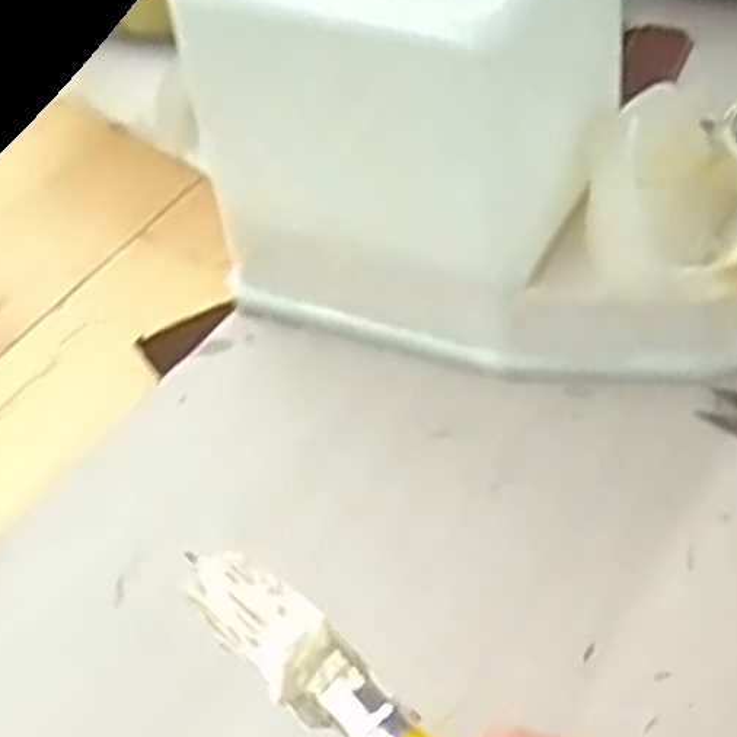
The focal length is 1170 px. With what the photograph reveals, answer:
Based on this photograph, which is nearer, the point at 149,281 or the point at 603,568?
the point at 603,568

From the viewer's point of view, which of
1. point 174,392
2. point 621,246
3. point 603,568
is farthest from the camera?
point 174,392

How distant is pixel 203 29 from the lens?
487 mm

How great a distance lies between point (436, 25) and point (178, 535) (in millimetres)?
221

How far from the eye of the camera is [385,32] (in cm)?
45.9

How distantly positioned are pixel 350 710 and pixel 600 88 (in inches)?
13.73

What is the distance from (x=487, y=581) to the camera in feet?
1.468

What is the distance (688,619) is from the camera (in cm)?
41.0

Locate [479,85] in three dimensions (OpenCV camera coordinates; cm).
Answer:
(4.3, -10.7, 45.6)

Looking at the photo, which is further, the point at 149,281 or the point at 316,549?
the point at 149,281

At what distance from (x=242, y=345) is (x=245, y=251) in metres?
0.043

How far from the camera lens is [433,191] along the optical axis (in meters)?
0.489

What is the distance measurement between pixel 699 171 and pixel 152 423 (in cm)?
26.6

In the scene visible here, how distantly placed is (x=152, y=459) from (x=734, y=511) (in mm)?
244

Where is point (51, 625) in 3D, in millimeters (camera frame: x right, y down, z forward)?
(-120, 98, 451)

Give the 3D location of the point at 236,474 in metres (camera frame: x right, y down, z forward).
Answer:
(-0.055, 0.045, 0.500)

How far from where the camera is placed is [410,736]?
0.226 m

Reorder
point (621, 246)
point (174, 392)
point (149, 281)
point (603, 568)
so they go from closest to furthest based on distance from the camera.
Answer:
point (603, 568) < point (621, 246) < point (174, 392) < point (149, 281)

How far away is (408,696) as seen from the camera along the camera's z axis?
42.7 cm

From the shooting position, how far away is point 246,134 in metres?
0.508

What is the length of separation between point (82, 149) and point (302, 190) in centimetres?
21.2

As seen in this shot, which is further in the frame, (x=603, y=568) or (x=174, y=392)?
(x=174, y=392)

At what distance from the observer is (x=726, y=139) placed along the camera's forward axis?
602mm
